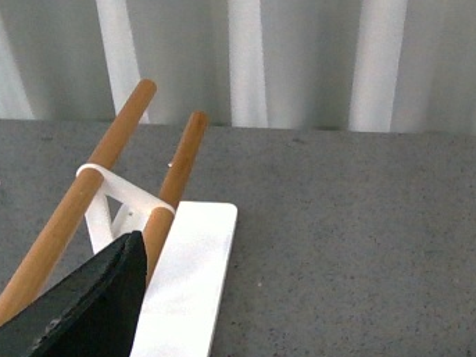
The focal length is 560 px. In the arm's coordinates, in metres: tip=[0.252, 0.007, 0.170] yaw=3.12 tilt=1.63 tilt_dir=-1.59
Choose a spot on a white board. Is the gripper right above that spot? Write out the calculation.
White board: at (179, 341)
Spot straight below the gripper: below the picture
Offset right in the picture ≈ -0.098 m
Offset up in the picture ≈ 0.208 m
Picture right, in the arm's axes = (cos(yaw), sin(yaw)) = (cos(3.12), sin(3.12)) = (-1.000, 0.022)
Picture up, in the arm's axes = (-sin(yaw), cos(yaw)) = (-0.022, -1.000)
Move = offset right × picture right + offset up × picture up = -0.098 × (-1.000, 0.022) + 0.208 × (-0.022, -1.000) = (0.093, -0.210) m
New position = tip + move = (0.252, 0.007) + (0.093, -0.210) = (0.345, -0.203) m
Length of the move = √(0.093² + (-0.210)²) = 0.230 m
Lined up (within 0.02 m)? 0.230 ≥ 0.02, so no
